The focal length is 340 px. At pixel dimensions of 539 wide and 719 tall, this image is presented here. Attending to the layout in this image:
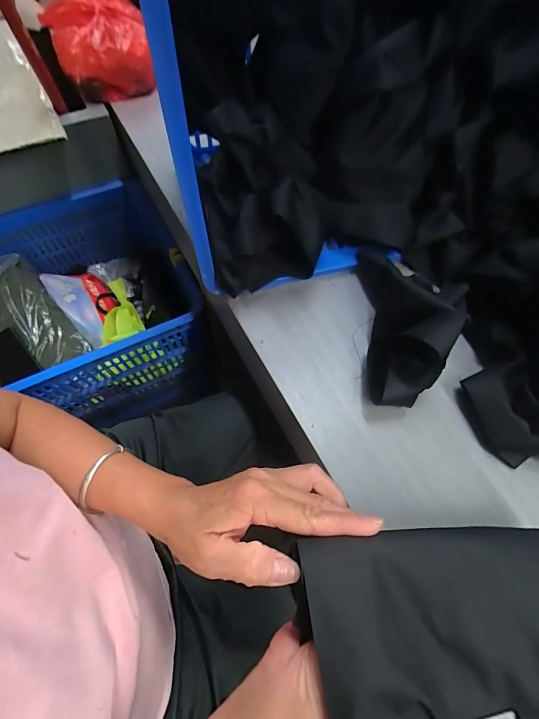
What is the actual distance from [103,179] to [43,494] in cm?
71.9

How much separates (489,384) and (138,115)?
0.769 meters

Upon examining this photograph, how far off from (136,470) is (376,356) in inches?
11.29

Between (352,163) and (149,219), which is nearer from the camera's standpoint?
(352,163)

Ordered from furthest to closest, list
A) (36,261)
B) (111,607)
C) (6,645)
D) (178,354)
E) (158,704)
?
1. (36,261)
2. (178,354)
3. (158,704)
4. (111,607)
5. (6,645)

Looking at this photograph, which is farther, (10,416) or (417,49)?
(417,49)

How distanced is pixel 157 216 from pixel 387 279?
60.4 cm

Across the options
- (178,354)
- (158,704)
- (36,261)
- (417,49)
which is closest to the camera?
(158,704)

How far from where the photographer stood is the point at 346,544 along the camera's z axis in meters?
0.220

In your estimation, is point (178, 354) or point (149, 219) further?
point (149, 219)

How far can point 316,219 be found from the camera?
1.396 ft

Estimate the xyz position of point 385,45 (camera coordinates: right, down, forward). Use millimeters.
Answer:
(129, -350, 376)

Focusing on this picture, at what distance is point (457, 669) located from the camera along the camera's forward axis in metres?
0.204

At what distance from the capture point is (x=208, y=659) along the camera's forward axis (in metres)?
0.379

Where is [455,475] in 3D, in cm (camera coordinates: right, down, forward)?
(21.7, 13.5, 39.4)

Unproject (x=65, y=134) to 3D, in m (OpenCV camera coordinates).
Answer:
(-0.372, -0.410, 0.615)

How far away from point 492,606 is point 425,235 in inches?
16.66

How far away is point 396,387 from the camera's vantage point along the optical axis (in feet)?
1.255

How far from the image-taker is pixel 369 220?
47.4cm

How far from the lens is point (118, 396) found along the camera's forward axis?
0.769 metres

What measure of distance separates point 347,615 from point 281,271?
368 mm

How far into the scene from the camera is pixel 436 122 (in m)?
0.438

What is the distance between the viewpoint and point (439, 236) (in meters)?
0.469
